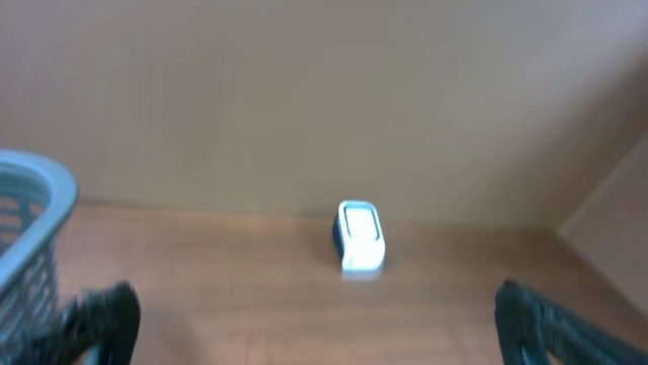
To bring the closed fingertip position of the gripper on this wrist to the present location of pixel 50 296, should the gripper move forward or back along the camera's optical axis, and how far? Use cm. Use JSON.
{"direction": "forward", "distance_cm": 21.8}

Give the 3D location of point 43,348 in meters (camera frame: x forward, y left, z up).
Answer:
(0.063, 0.054, -0.032)

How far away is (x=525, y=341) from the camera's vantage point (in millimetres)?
74

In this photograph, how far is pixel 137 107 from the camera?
539 millimetres

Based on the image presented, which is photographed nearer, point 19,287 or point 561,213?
point 19,287

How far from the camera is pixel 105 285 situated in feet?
1.694

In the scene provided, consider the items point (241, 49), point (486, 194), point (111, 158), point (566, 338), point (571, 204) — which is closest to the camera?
point (566, 338)

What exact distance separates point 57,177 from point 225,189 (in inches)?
14.87

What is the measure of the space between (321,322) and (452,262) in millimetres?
374

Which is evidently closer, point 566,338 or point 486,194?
point 566,338

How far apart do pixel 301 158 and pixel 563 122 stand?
59.5cm

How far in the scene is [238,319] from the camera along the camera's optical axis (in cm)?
52.6

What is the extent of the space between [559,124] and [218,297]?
799 mm

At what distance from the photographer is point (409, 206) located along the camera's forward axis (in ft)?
2.651

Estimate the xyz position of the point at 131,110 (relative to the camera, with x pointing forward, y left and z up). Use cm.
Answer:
(53.9, 32.0, 12.1)

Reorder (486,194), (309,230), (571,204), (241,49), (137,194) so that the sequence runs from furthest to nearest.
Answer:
(571,204)
(486,194)
(309,230)
(137,194)
(241,49)

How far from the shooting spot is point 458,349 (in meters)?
0.584

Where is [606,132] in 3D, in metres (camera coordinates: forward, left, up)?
(0.776, -0.674, 0.122)

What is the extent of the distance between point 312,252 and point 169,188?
31.4 cm

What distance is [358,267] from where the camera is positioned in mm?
661

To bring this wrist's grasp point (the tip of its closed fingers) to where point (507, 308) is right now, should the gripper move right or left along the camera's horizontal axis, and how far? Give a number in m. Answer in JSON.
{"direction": "right", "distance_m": 0.047}

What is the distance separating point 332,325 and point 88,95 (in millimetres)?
544

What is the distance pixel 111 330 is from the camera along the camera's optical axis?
0.076m

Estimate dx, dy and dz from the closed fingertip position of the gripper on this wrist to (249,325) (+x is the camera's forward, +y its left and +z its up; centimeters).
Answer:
(42.8, 11.9, -19.4)

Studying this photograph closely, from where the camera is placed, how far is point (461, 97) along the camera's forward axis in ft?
2.105

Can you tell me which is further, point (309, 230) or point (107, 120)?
point (309, 230)

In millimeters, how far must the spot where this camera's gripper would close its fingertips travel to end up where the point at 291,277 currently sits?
549
